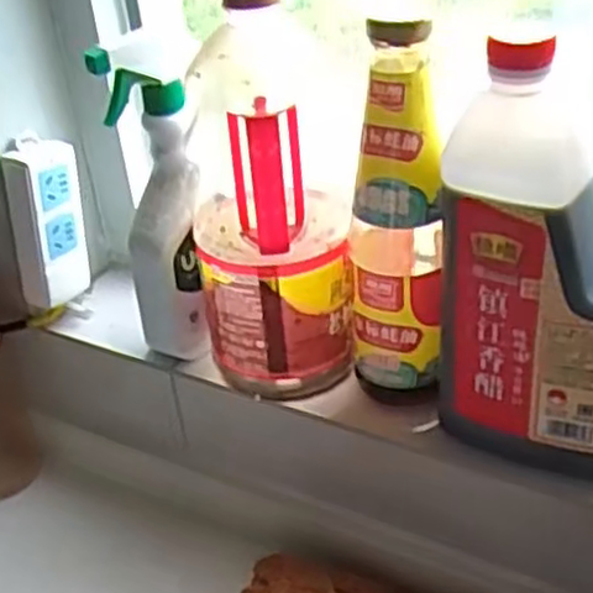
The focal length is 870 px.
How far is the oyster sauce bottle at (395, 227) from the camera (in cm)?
56.7
